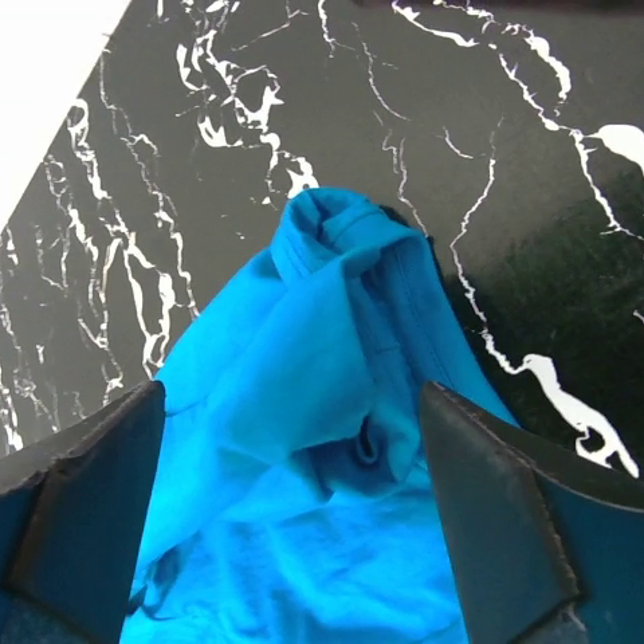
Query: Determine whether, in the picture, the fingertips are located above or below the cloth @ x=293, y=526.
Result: The fingertips appear above the cloth @ x=293, y=526 in the picture.
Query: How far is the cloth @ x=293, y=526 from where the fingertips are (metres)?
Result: 0.09 metres from the fingertips.
